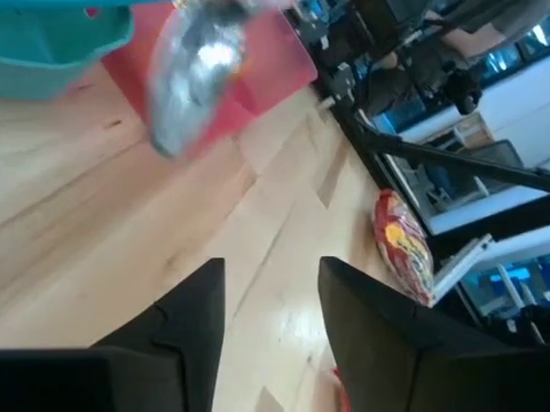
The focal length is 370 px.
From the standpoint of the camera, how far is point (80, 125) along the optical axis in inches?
7.77

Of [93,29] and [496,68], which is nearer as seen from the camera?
[93,29]

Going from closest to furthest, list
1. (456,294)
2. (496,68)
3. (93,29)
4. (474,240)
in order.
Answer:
(93,29)
(474,240)
(456,294)
(496,68)

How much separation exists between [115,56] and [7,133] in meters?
0.09

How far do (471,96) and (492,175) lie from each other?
4.144ft

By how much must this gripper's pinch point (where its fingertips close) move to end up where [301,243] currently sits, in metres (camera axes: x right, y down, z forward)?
(0.023, 0.014, 0.235)

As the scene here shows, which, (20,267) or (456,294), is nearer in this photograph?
(20,267)

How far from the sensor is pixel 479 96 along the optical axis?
5.467 feet

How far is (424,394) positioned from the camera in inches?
2.35

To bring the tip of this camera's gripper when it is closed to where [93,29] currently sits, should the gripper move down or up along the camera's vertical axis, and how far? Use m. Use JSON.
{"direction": "up", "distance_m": 0.108}

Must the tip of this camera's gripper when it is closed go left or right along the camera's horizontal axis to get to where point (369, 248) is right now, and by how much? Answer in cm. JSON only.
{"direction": "right", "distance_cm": 11.6}

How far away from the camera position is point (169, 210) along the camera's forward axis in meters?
0.23

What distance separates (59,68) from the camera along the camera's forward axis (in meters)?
0.15

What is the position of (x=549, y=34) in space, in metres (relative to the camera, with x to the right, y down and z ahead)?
(2.544, -1.596, 3.674)

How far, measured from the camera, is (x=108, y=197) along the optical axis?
7.63 inches

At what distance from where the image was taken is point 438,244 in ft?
2.12

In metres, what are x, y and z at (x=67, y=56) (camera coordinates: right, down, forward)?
(-0.110, -0.079, 0.186)

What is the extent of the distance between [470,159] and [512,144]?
3.93 metres

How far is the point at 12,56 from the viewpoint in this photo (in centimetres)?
17.5

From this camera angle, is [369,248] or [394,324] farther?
[369,248]

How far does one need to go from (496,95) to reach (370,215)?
157.91 inches

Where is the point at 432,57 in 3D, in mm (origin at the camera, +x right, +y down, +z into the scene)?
(745, -707, 1832)

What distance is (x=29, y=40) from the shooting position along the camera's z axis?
0.19 meters

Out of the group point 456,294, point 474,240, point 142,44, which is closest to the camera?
point 142,44

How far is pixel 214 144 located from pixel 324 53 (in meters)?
0.34

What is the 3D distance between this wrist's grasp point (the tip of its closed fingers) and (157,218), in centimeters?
12.9

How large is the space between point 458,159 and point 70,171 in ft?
1.78
